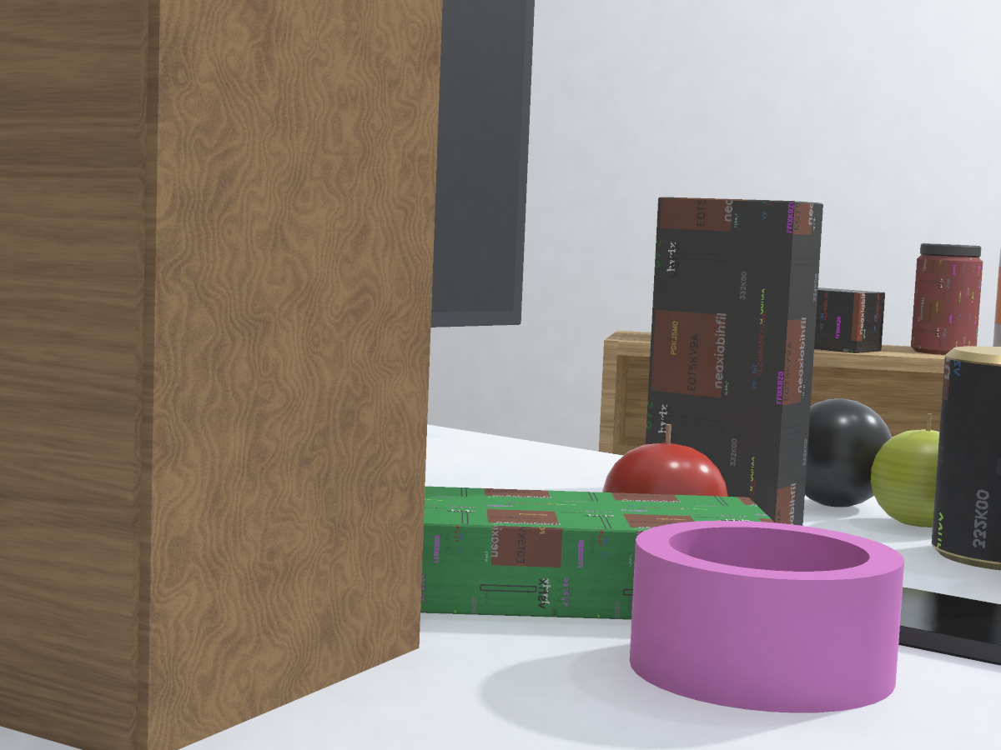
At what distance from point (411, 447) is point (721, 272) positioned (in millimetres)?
298

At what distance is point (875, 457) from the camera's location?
88.0cm

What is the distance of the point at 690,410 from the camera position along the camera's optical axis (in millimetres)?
832

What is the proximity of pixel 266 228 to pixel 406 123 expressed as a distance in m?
0.09

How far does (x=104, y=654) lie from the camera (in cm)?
46.0

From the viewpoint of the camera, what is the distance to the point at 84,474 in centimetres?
45.9

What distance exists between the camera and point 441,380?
3401mm

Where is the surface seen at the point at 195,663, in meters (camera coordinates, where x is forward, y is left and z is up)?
(0.475, 0.096, -0.091)

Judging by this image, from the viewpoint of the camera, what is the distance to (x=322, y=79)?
0.51 metres

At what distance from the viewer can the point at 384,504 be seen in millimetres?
561

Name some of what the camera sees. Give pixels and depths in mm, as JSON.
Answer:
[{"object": "box", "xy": [737, 341], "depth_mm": 812}, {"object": "ball", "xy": [842, 452], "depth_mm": 892}]

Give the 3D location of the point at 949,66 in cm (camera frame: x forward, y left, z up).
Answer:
(314.9, -94.0, 64.7)

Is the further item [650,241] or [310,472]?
[650,241]

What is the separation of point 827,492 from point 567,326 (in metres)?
2.44

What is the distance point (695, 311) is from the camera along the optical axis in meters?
0.83

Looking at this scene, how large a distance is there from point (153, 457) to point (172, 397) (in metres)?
0.02

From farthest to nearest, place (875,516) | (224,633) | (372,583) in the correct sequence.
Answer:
(875,516), (372,583), (224,633)

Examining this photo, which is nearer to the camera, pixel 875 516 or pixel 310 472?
pixel 310 472
